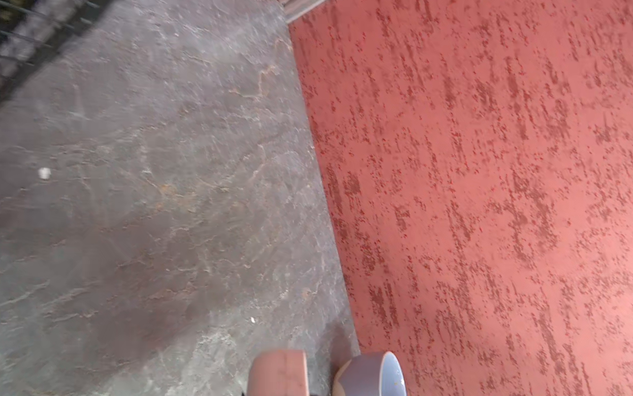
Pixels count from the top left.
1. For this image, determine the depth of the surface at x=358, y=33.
25.1 in from the camera.
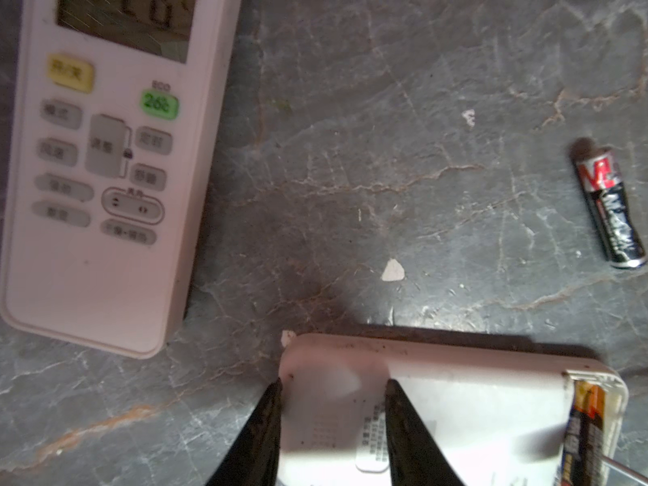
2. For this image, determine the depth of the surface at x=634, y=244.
3.7 in from the camera.
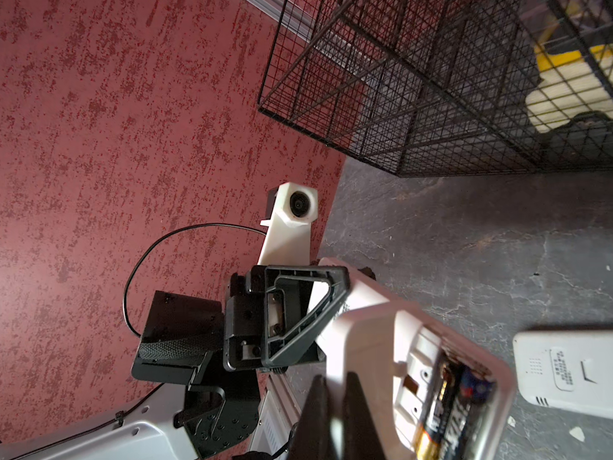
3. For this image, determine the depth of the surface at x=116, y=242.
22.6 in from the camera.
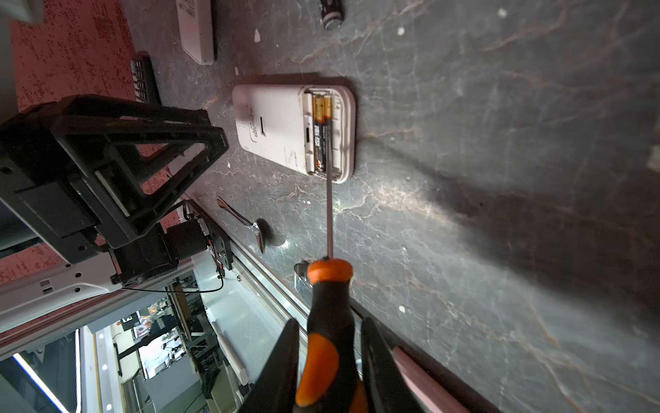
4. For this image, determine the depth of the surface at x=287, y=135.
6.3 in from the camera.
